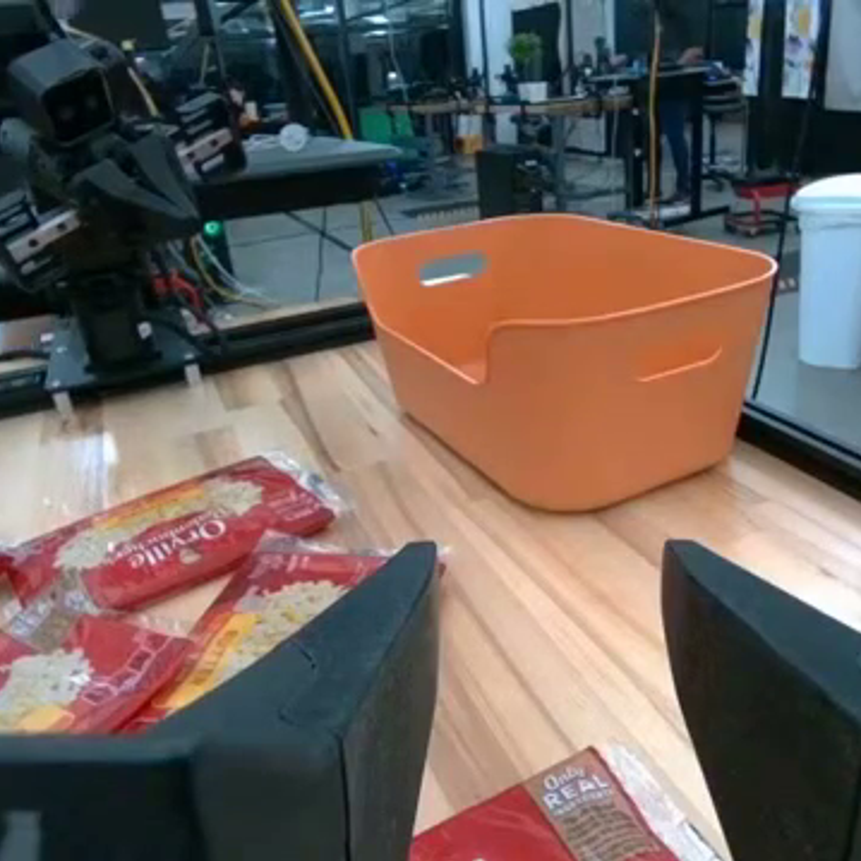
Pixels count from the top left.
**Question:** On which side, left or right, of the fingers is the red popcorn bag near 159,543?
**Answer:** Left

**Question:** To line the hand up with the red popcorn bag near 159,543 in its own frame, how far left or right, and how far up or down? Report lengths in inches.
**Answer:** 7.5 in left and 5.8 in down

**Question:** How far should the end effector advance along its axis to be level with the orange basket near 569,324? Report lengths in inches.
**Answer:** Roughly 10.9 in

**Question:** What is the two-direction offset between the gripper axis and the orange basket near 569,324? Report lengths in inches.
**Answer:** 1.2 in right and 1.0 in down

